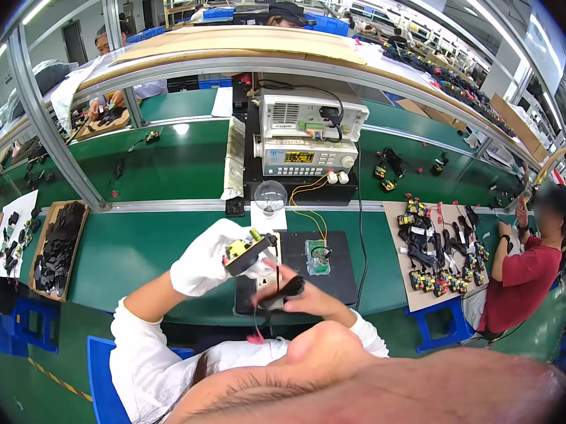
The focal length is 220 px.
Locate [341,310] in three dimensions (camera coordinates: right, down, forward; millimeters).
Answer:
(112, 186, 372)

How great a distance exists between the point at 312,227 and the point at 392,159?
0.541 metres

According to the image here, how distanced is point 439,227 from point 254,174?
0.663 m

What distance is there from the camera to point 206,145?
2.753ft

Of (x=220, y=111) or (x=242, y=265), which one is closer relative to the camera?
(x=242, y=265)

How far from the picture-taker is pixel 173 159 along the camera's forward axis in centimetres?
73.3

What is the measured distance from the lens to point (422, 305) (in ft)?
1.573

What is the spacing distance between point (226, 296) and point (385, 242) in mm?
455

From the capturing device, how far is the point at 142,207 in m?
0.540

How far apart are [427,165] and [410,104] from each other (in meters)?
1.065

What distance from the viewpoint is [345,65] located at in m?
0.289

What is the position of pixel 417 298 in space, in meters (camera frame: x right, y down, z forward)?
(0.389, 0.242, 0.501)

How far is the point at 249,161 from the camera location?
522 millimetres

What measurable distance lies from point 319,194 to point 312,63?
1.229 ft

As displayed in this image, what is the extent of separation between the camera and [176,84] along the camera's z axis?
243.7 cm

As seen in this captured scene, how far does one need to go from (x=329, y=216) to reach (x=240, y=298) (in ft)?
1.036

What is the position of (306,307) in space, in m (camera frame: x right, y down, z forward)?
(0.040, 0.156, 0.333)

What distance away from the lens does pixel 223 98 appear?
86.0 cm

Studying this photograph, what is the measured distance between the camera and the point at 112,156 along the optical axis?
2.078 feet
